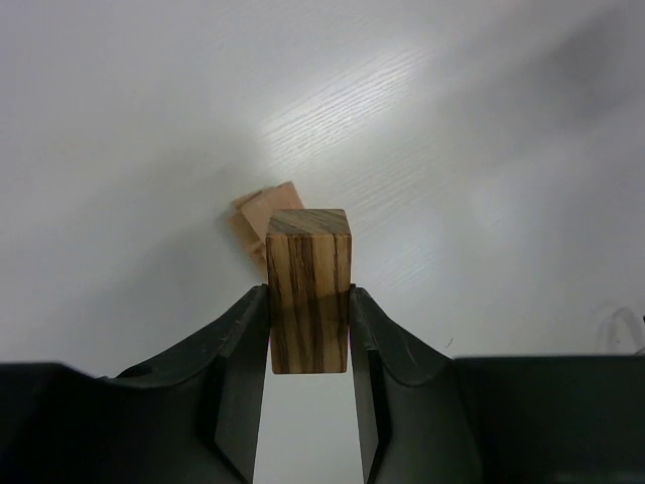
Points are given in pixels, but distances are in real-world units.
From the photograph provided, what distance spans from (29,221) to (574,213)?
1.611ft

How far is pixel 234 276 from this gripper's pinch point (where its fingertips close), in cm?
20.8

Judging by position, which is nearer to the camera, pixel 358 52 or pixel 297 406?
pixel 358 52

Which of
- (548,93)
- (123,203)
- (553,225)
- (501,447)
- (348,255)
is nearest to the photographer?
(501,447)

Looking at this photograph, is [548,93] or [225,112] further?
[548,93]

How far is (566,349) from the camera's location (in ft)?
1.404

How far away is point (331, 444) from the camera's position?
397 millimetres

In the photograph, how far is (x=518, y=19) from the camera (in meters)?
0.346

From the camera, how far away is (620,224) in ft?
1.340

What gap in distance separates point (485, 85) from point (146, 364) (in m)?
0.367

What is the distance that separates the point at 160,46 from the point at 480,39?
26.6 centimetres

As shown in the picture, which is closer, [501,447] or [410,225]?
[501,447]

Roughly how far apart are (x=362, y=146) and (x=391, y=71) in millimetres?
68

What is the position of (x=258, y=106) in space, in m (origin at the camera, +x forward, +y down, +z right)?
(0.320, -0.110, -0.055)

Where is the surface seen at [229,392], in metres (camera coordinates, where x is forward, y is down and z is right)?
(0.086, 0.033, -0.021)

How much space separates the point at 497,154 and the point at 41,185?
0.387m

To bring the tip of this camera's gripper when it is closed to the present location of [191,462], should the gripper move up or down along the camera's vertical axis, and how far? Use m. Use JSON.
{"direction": "down", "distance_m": 0.020}

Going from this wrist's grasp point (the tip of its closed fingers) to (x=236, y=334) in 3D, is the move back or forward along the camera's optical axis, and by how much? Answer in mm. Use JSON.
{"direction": "back", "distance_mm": 55}

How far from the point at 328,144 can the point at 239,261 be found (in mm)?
126

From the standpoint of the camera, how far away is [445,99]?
13.68 inches

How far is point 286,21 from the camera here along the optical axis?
1.020 feet

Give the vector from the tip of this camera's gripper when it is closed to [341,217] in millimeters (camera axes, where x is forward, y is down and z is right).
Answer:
(2, -28, 12)

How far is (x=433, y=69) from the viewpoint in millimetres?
340

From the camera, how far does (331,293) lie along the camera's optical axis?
140 millimetres

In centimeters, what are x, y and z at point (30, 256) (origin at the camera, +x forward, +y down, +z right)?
(31.0, 1.1, -23.4)

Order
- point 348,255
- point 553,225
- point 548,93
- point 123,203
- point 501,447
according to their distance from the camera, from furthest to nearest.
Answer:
point 553,225
point 548,93
point 123,203
point 348,255
point 501,447

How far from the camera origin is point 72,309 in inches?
12.73
